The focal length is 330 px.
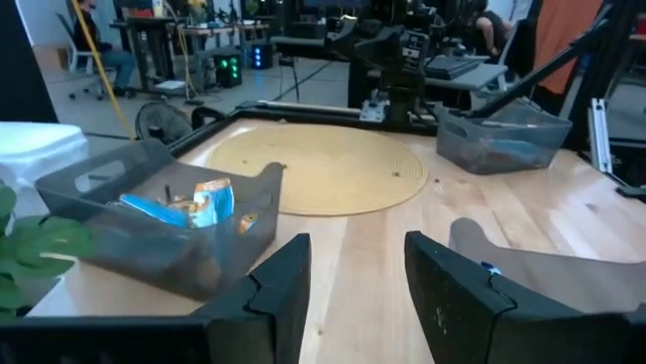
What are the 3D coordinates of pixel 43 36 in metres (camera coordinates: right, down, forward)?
(-3.532, -1.859, 4.056)

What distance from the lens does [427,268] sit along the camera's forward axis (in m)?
0.086

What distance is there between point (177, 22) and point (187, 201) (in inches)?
165.93

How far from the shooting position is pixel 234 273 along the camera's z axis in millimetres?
295

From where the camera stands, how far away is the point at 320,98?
3580mm

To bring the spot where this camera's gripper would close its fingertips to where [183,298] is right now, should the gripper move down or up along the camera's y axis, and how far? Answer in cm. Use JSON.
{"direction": "down", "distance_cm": 7.9}

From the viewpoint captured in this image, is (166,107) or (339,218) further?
(166,107)

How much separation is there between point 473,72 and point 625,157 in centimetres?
57.0

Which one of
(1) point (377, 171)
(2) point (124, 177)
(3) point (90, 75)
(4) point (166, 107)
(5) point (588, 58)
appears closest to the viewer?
(2) point (124, 177)

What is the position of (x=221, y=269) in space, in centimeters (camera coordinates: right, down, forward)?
(-9.1, 7.3, 28.5)

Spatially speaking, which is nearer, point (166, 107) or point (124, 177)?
point (124, 177)

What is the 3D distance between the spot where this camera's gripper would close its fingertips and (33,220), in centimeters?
19.2

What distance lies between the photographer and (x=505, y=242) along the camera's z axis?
37.5 cm

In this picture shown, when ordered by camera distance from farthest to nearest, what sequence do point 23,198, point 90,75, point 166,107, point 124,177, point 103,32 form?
point 90,75, point 103,32, point 166,107, point 23,198, point 124,177

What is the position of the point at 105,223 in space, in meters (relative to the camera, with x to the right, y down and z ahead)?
(-0.190, 0.033, 0.280)

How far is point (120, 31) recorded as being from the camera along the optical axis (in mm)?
3815

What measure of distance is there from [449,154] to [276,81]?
4881 mm

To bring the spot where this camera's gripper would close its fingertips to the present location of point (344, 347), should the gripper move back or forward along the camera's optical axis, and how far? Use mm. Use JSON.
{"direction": "forward", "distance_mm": 138}

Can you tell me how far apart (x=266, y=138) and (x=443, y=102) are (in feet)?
2.011

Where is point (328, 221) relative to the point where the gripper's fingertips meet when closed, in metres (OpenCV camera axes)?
(-0.007, 0.025, 0.285)

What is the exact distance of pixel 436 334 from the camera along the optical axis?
8.3cm

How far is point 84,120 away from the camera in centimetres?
332.2

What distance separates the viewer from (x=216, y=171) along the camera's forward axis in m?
0.382

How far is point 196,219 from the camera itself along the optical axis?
327 millimetres

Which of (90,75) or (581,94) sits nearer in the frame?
(581,94)

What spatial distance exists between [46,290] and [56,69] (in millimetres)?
5796

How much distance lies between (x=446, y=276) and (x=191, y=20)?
491.8 cm
